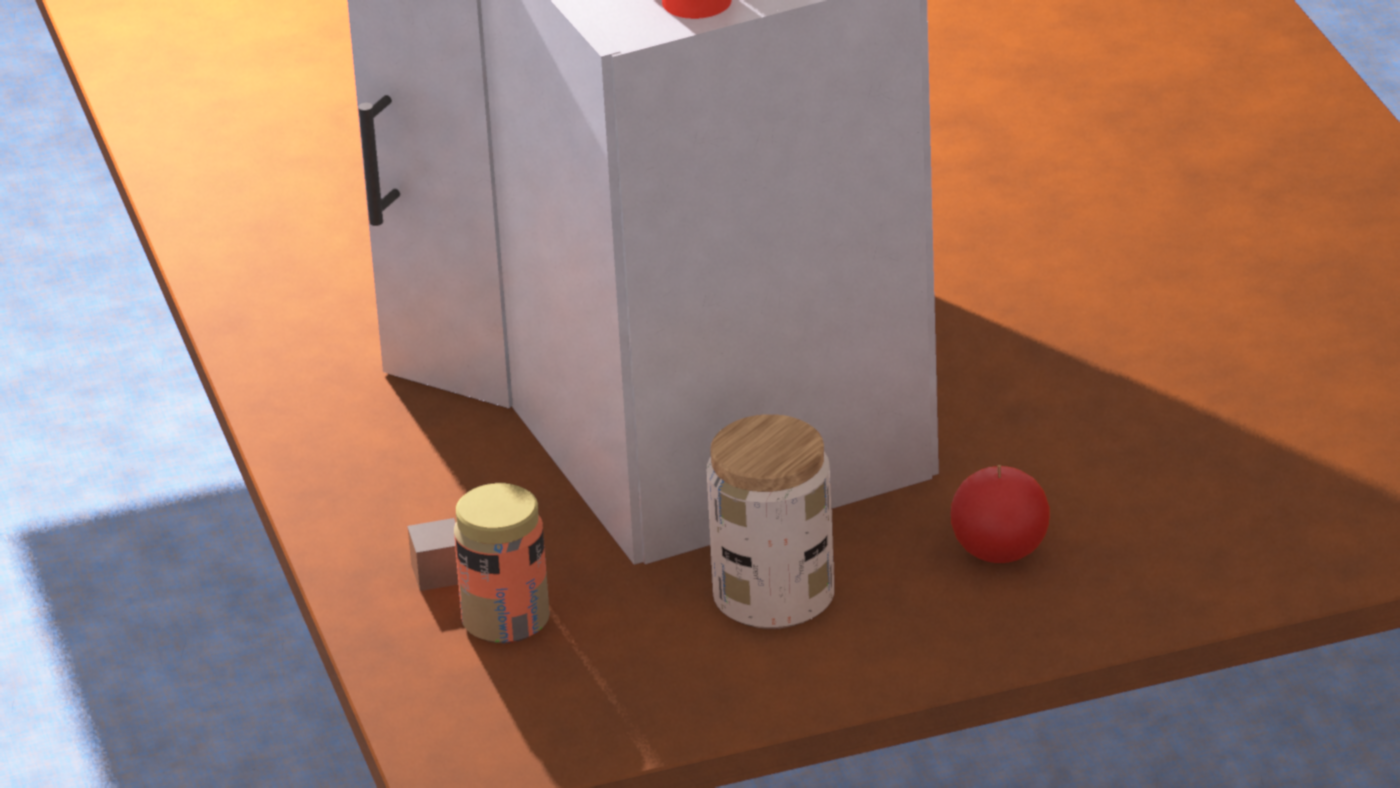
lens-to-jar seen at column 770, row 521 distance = 12.2 feet.
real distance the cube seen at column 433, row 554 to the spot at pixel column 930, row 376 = 1.3 feet.
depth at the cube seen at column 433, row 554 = 12.5 feet.
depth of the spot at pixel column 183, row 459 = 17.9 feet.
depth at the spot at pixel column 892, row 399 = 12.7 feet.
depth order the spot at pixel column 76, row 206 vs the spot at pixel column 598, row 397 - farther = The spot at pixel column 76, row 206.
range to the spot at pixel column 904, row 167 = 12.3 feet.
